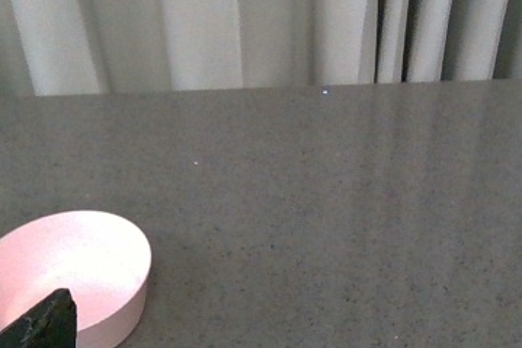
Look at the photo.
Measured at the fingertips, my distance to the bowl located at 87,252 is 14.6 inches.
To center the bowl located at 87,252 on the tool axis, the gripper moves 5.7 inches left and 7.9 inches down.
